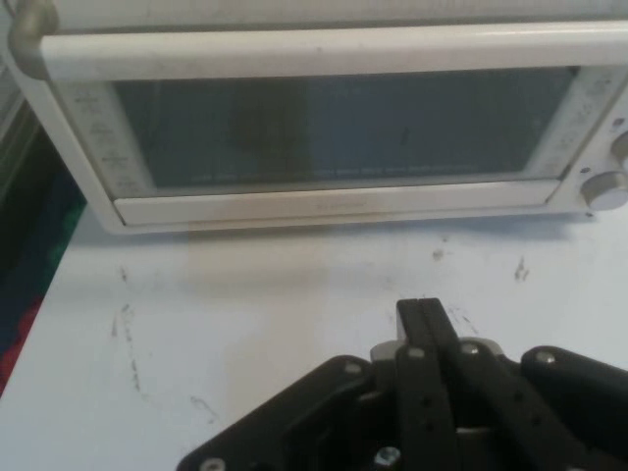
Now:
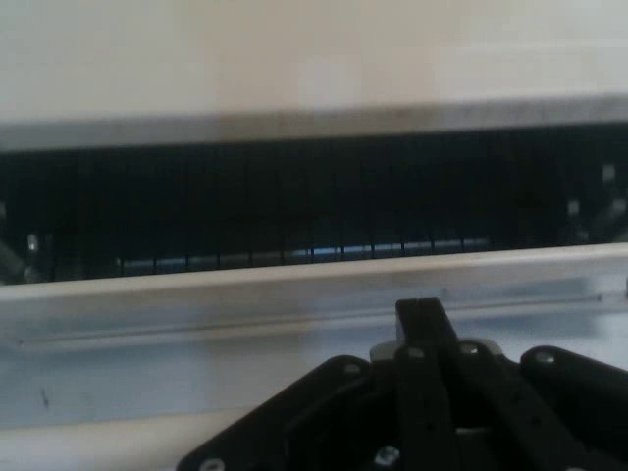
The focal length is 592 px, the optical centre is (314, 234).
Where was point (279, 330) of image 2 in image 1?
[311, 226]
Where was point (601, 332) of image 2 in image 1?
[569, 236]
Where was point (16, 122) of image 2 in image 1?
out of view
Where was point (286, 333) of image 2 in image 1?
[316, 231]
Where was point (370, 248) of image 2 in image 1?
[383, 172]
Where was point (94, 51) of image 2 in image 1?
out of view
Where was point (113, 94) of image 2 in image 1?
out of view
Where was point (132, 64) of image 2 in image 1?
out of view
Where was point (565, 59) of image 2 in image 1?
out of view
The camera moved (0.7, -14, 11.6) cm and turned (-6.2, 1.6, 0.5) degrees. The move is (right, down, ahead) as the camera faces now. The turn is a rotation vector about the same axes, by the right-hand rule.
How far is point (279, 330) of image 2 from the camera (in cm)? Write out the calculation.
In image 1: (311, 226)
Lens distortion: small
With the camera's turn undone = (311, 226) rotated by (6.2, -1.6, -0.5) degrees = (294, 162)
Disparity in y = 162 - 330 = -168 px
Pixels from centre = 162 - 234 = -72 px
Depth = (focal length * move down - pixels from centre * move ahead) / disparity = (592 * (-14) - (-72) * 11.6) / (-168) = (-8288 - (-835.2)) / (-168) = -7452.8 / (-168) = 44.4 cm
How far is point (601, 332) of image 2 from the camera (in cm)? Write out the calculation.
In image 1: (569, 236)
Lens distortion: small
With the camera's turn undone = (569, 236) rotated by (6.2, -1.6, -0.5) degrees = (551, 170)
Disparity in y = 170 - 332 = -162 px
Pixels from centre = 170 - 234 = -64 px
Depth = (focal length * move down - pixels from centre * move ahead) / disparity = (592 * (-14) - (-64) * 11.6) / (-162) = (-8288 - (-742.4)) / (-162) = -7545.6 / (-162) = 46.6 cm
